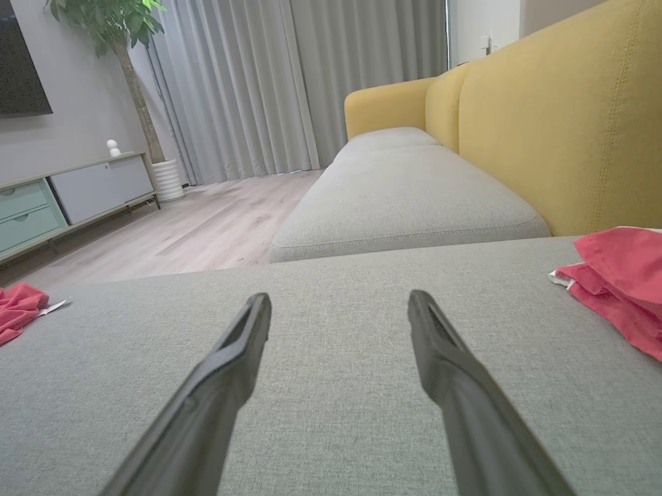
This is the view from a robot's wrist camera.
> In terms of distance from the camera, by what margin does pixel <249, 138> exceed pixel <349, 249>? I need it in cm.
311.7 centimeters
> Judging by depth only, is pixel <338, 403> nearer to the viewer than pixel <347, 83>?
Yes
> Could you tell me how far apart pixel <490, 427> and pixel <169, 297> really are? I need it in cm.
43.7 centimeters
